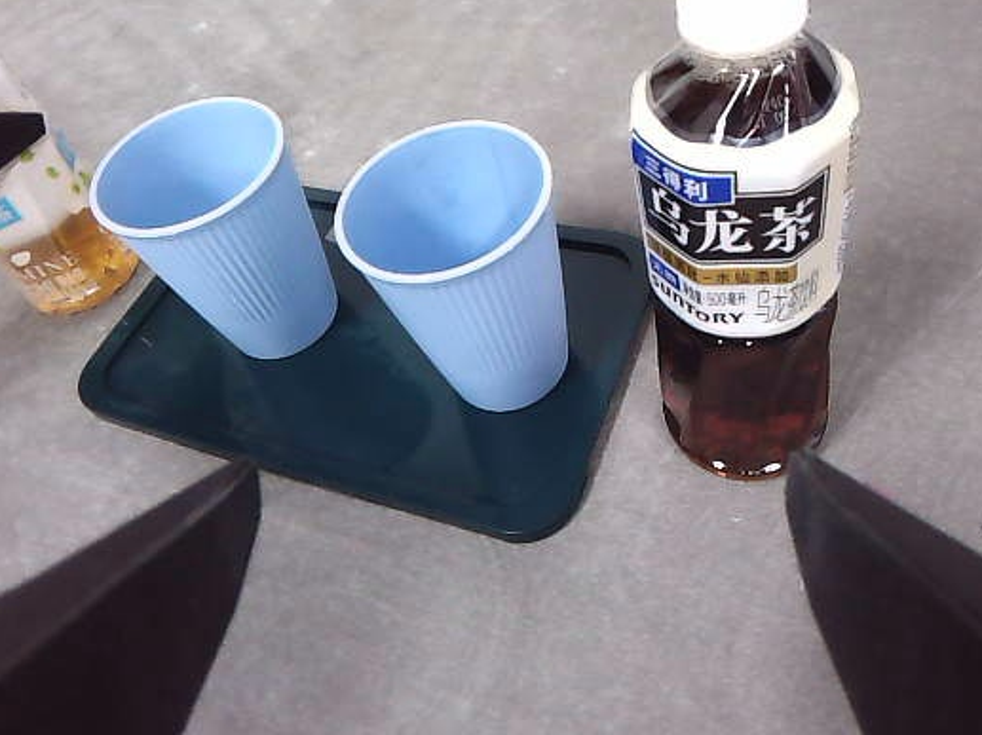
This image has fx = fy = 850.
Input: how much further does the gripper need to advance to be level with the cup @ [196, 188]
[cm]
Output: About 28.6 centimetres
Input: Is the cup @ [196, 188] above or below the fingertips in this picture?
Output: Above
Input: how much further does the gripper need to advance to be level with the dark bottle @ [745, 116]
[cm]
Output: About 10.9 centimetres
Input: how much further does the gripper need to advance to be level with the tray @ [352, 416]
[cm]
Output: About 23.8 centimetres
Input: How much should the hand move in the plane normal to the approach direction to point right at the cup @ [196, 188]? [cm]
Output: 15.3 centimetres to the left and 3.5 centimetres down
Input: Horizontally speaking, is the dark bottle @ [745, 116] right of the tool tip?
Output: Yes
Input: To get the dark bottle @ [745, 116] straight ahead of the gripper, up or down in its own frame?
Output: Up
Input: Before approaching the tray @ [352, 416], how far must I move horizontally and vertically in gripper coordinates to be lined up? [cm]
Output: 7.8 centimetres to the left and 13.0 centimetres down
